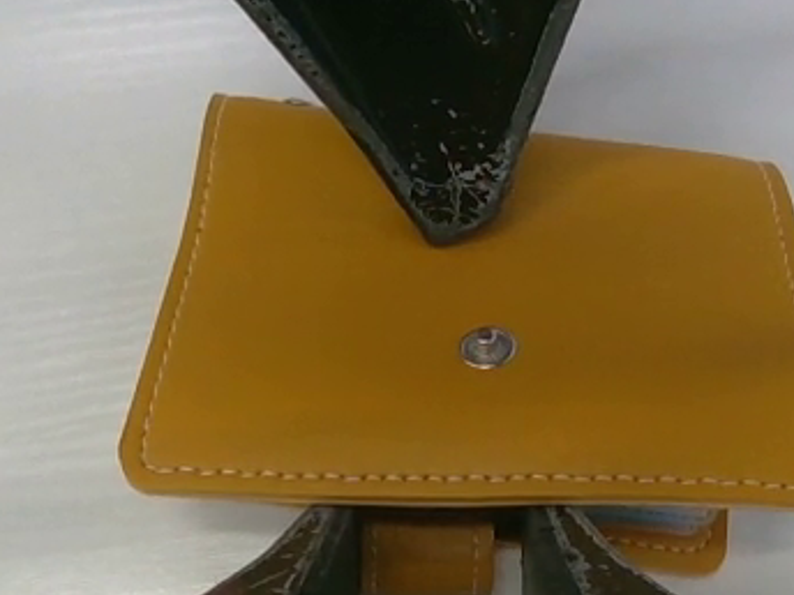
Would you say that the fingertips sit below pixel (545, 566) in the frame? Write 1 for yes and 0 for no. 0
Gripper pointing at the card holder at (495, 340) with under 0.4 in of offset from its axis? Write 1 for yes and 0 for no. 0
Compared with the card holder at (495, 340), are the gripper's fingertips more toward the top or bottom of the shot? bottom
